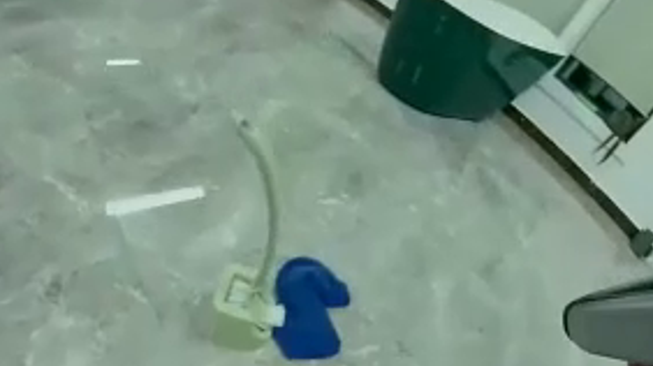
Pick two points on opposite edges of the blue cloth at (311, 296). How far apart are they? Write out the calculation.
Physical span ≈ 18.3 cm
Edge pixels: (309, 358), (313, 261)
Span in the image = √((313 - 309)² + (358 - 261)²) = 97 px
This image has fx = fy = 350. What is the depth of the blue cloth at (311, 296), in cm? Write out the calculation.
Distance from the camera = focal length × physical span / span in the image = 350 × 18.3 / 97 = 66.0 cm
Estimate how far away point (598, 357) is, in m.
1.037
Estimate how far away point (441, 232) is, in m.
1.076
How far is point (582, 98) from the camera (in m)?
2.294
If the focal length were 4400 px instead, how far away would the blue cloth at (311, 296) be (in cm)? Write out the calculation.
Distance from the camera = focal length × physical span / span in the image = 4400 × 18.3 / 97 = 830.1 cm
